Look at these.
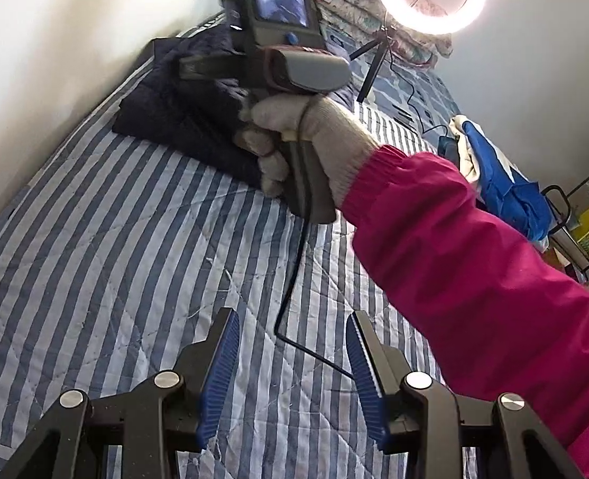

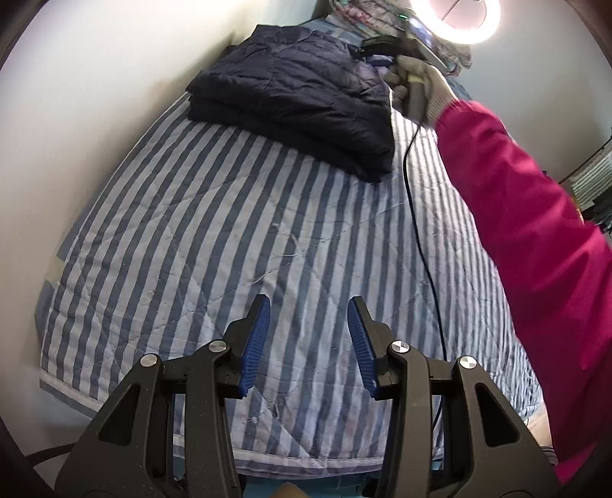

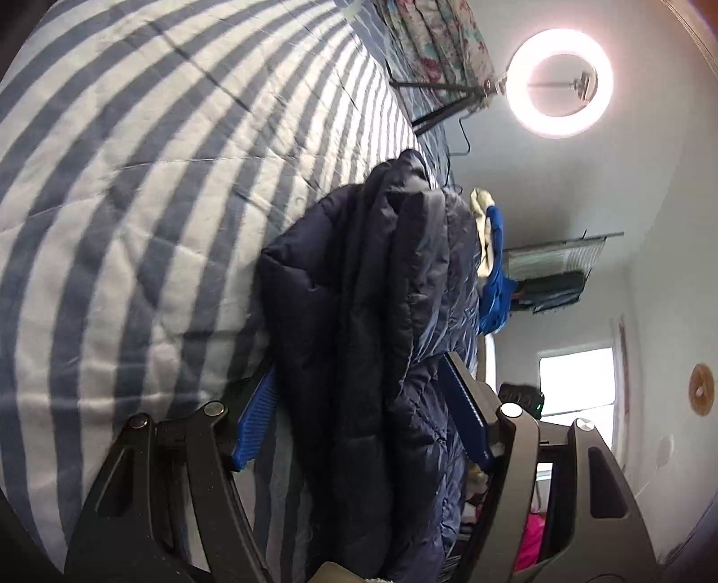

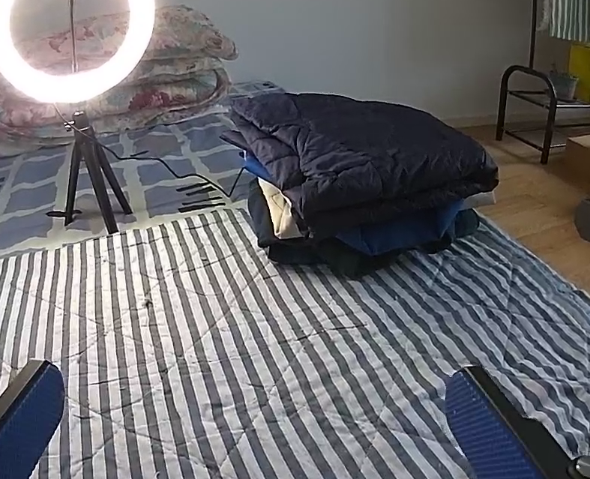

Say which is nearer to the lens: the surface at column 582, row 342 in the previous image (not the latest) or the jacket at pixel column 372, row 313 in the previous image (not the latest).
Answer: The jacket at pixel column 372, row 313 in the previous image (not the latest).
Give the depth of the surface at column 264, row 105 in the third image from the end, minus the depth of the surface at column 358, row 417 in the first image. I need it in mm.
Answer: -48 millimetres.
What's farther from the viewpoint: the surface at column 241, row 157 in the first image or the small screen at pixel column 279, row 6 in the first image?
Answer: The surface at column 241, row 157 in the first image.
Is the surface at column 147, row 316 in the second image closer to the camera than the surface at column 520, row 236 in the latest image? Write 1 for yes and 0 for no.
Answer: 1
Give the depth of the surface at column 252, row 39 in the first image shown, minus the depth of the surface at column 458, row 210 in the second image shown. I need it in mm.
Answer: -161 millimetres.
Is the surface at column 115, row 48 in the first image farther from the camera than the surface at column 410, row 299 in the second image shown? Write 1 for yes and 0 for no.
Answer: 1
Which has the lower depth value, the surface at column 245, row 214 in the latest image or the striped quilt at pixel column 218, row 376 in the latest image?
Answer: The striped quilt at pixel column 218, row 376 in the latest image.
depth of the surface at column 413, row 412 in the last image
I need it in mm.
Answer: 372 millimetres.
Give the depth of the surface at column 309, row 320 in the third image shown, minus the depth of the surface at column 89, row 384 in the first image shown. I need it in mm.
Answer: -108 millimetres.
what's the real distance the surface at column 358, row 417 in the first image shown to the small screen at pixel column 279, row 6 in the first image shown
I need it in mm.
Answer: 401 millimetres.
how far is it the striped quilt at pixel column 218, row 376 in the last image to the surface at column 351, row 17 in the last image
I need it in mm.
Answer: 1774 millimetres.
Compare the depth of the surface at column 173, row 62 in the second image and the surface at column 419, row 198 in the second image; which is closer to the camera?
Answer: The surface at column 173, row 62 in the second image.
